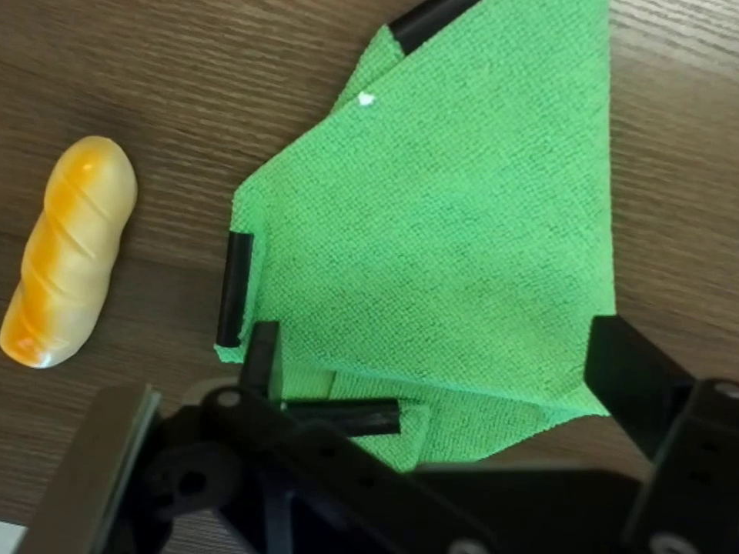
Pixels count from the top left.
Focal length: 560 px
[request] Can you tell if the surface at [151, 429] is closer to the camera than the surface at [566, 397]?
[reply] yes
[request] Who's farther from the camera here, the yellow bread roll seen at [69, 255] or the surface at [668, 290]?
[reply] the surface at [668, 290]
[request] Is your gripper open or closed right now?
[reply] My gripper is open, with its two fingers spread wide apart.
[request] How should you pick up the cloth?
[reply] Pinch a raised fold or edge of it and lift gently, since it is soft and floppy.
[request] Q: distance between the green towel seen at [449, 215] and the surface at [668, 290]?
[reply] 103 mm
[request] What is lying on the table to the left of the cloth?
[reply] A toy-like bread roll
